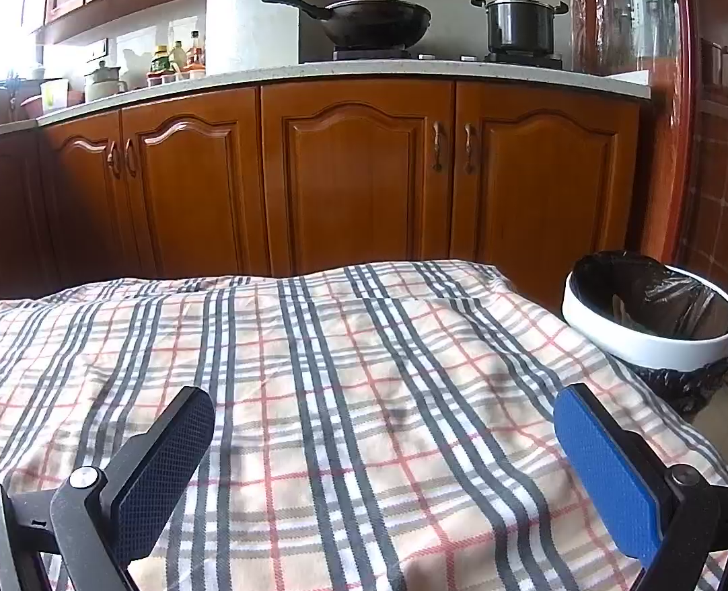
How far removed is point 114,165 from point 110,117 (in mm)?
122

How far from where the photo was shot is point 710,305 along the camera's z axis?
13.31 inches

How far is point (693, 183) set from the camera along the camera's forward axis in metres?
0.661

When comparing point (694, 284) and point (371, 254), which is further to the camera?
point (371, 254)

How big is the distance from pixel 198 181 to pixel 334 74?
387 millimetres

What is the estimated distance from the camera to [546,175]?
77.3cm

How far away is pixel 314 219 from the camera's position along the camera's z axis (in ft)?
2.966

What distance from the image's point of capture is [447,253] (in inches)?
35.28

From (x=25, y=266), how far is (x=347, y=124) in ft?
3.272

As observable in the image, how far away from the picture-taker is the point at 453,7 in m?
1.069

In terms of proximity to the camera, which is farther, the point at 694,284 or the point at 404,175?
the point at 404,175

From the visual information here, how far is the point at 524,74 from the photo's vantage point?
0.701 metres

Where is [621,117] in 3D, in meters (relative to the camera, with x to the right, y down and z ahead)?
(0.522, -0.357, 0.685)

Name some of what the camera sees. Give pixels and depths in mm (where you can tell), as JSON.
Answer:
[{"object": "plaid tablecloth", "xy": [378, 415]}, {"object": "wok", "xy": [371, 21]}, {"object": "pot", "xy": [519, 25], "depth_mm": 792}]

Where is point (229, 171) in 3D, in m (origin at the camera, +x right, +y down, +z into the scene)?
(-0.299, -0.269, 0.865)

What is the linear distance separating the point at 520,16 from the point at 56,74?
5.269 feet

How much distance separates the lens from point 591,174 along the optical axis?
29.41 inches
